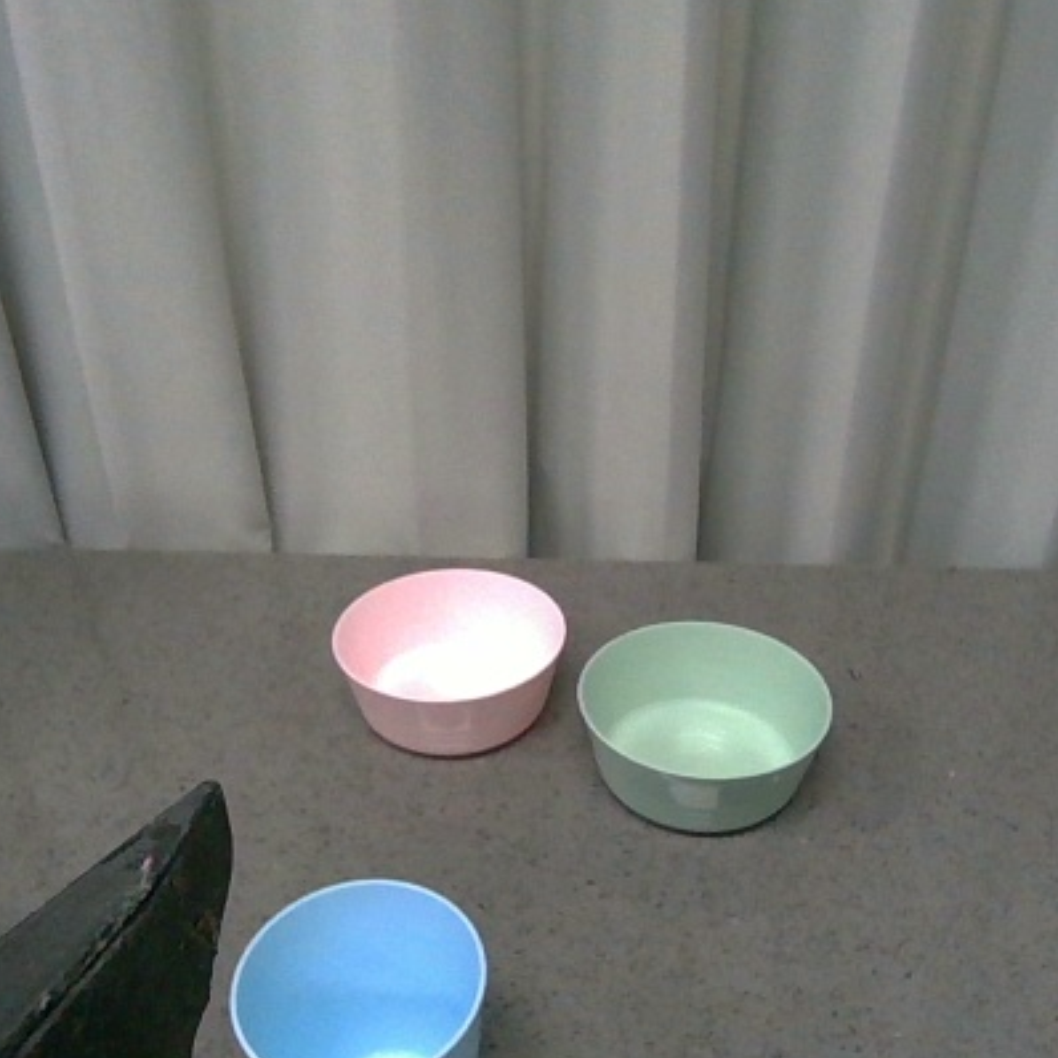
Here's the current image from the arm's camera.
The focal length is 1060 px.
<question>Find the pink round plastic bowl at [442, 652] in the image. Is the green round plastic bowl at [703, 713] to the right or left of it?</question>
<answer>right</answer>
<question>In the photo, is the free blue cup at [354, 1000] right or left of the green round plastic bowl at [703, 713]?</question>
<answer>left</answer>
<question>Judging by the image, which way, down or up, should the free blue cup go to reach the green round plastic bowl at [703, 713]?</question>
<answer>up</answer>
<question>To get to the pink round plastic bowl at [442, 652], does the free blue cup need to travel up or down in the frame?</question>
<answer>up</answer>
<question>Which is true of the pink round plastic bowl at [442, 652] compared with the free blue cup: it is farther from the camera, or it is closer to the camera?</question>
<answer>farther</answer>
<question>Is the green round plastic bowl at [703, 713] more than 20 cm in width?</question>
<answer>no</answer>
